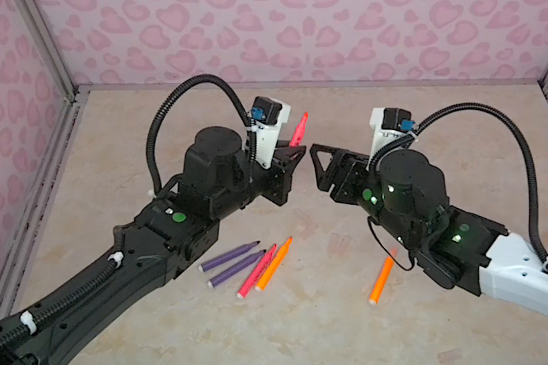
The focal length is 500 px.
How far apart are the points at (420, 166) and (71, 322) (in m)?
0.39
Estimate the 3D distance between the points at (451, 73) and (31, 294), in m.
1.04
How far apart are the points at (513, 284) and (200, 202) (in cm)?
35.6
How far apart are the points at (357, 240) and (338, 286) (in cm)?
10.2
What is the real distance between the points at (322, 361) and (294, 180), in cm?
36.1
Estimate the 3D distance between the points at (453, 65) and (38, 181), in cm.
100.5
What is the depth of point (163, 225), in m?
0.57
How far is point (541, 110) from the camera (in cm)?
119.7
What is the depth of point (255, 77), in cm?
124.9
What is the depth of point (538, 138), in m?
1.13
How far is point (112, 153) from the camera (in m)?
1.12
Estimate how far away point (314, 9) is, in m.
1.11
